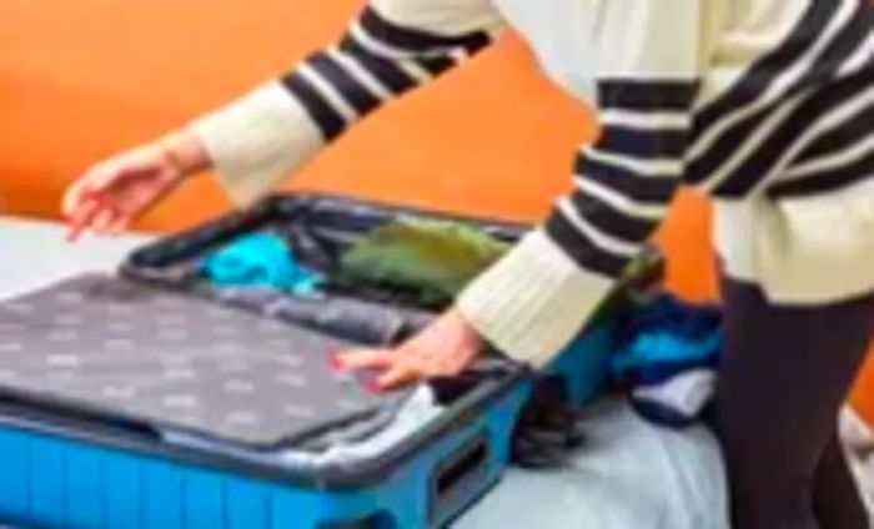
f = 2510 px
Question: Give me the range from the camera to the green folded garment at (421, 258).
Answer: 10.5 ft.

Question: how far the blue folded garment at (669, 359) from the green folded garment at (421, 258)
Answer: 1.1 ft.

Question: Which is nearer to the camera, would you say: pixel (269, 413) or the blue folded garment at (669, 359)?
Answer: Pixel (269, 413).

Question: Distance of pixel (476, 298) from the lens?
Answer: 9.1 ft.

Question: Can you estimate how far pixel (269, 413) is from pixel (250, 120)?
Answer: 1.5 ft.

